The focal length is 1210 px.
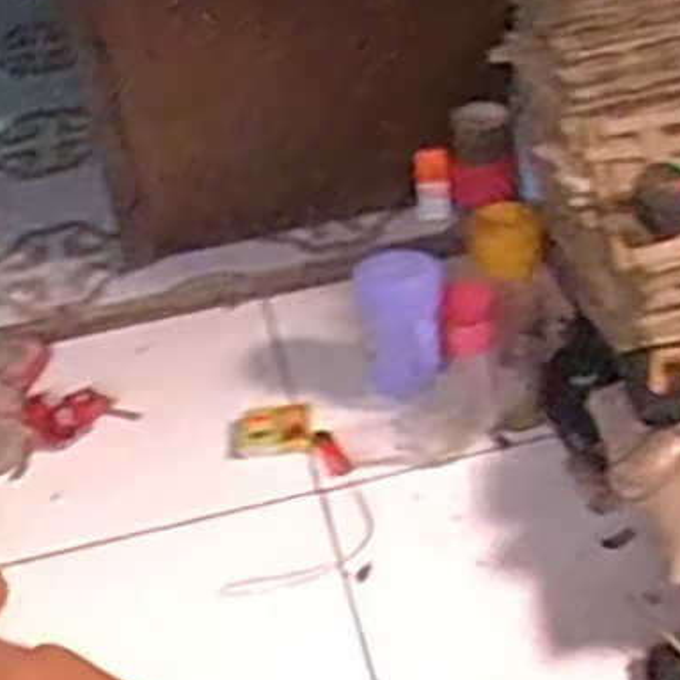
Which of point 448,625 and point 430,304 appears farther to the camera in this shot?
point 430,304

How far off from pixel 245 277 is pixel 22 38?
0.694m

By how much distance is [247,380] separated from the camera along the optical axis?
1.603 metres

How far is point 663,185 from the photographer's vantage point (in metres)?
1.265

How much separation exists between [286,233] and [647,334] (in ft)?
2.174

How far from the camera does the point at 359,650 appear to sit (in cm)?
122.4

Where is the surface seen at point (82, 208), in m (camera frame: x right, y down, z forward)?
(-0.379, -0.191, 1.851)

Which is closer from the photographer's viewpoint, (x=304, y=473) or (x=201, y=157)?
(x=304, y=473)

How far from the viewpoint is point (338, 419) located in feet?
4.879

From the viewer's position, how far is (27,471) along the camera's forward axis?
1.493 meters

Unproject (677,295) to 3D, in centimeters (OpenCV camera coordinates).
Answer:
(35.3, -4.6, 125.9)

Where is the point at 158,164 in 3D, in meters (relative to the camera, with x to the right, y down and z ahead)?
(-0.257, -0.248, 1.789)

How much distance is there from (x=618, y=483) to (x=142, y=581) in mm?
545

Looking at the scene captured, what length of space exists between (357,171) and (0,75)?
0.716 metres

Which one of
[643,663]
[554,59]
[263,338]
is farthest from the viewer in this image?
[263,338]

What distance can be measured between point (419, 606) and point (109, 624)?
0.339m

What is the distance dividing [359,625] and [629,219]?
50.5 centimetres

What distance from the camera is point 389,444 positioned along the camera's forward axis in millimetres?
1430

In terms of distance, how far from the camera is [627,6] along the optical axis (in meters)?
1.342

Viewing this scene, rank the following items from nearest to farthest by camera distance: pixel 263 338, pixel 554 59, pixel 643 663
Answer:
pixel 643 663
pixel 554 59
pixel 263 338

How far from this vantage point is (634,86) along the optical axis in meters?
1.393

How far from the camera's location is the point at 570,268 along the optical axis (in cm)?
169.1
